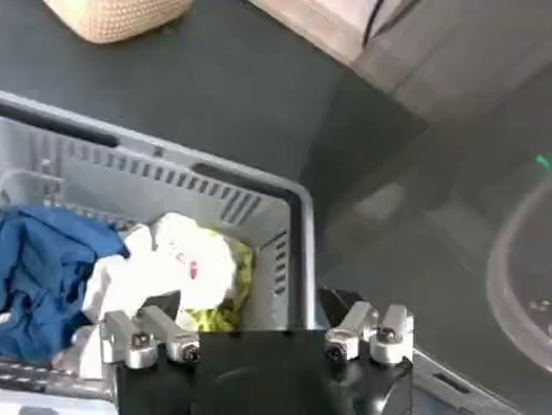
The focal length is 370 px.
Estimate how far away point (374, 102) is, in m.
0.661
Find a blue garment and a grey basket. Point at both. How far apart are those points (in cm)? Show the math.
Blue garment: pixel (39, 271), depth ≈ 47.6 cm
Grey basket: pixel (103, 169), depth ≈ 51.0 cm
Offset across the image ≈ 15.1 cm
Depth offset = 51.0 - 47.6 = 3.4 cm
Total distance = √(offset across the image² + depth offset²) = √(15.1² + 3.4²) = 15.5 cm
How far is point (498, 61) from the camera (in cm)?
34.2
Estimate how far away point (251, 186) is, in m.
0.518
